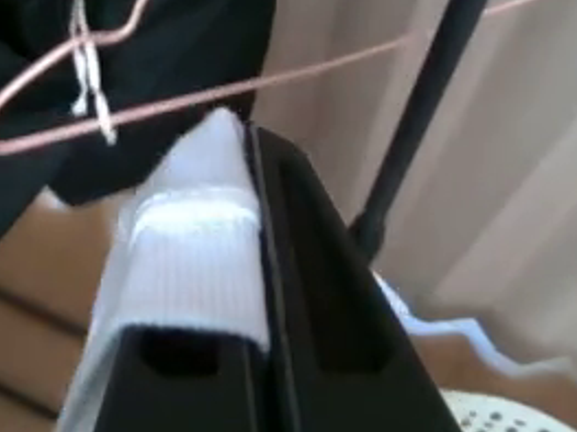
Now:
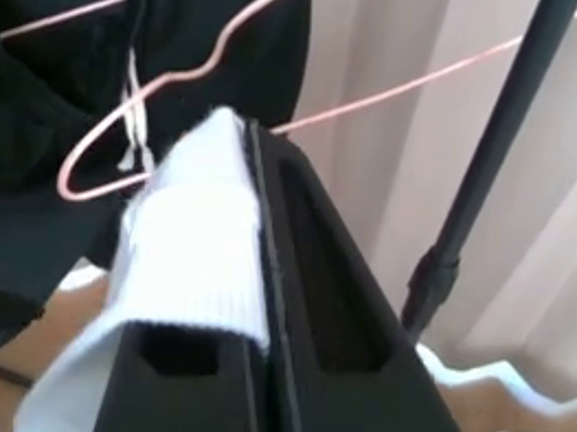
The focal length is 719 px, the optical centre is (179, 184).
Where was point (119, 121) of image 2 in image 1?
[68, 65]
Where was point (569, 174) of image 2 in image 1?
[542, 144]
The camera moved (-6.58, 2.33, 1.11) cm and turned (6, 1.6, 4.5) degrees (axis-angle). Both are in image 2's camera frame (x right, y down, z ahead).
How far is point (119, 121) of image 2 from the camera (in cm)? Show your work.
Match in image 1: (68, 65)
Lens distortion: small
Without the rotation = (68, 65) rotated by (-6, -1.6, -4.5) degrees = (43, 151)
Parallax in x = 43 - 119 = -76 px
Pixels from centre = 43 - 179 = -136 px
Depth = (focal length · move right - pixels from centre · move ahead) / parallax = (719 · (-6.58) - (-136) · 1.11) / (-76) = (-4731.02 - (-150.96)) / (-76) = -4580.06 / (-76) = 60.3 cm
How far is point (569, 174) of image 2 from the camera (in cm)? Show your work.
Match in image 1: (542, 144)
Lens distortion: small
Without the rotation = (542, 144) rotated by (-6, -1.6, -4.5) degrees = (515, 192)
Parallax in x = 515 - 569 = -54 px
Pixels from centre = 515 - 179 = 336 px
Depth = (focal length · move right - pixels from centre · move ahead) / parallax = (719 · (-6.58) - 336 · 1.11) / (-54) = (-4731.02 - 372.96) / (-54) = -5103.98 / (-54) = 94.5 cm
